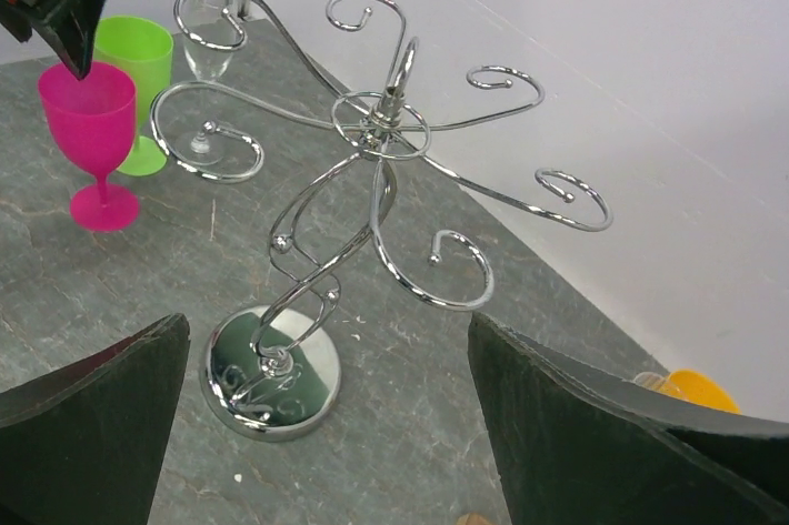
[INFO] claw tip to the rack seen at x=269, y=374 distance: 346mm
